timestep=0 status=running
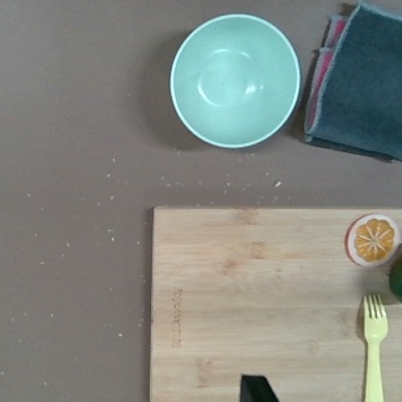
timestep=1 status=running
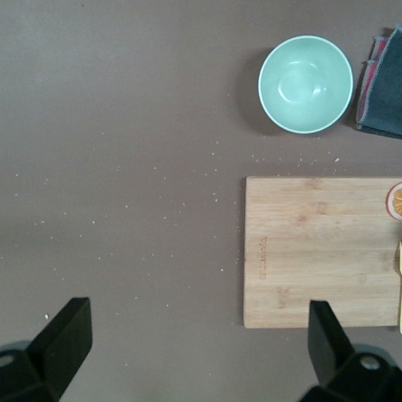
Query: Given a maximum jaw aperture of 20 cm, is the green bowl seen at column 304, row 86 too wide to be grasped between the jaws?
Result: no
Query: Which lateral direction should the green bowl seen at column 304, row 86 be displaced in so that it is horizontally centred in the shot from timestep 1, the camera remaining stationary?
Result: left
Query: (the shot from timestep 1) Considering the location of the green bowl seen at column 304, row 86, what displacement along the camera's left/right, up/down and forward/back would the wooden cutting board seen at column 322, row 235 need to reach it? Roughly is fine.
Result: 3 cm left, 21 cm up, 4 cm back
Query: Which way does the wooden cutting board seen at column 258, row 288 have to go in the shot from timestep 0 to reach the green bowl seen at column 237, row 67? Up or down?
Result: up
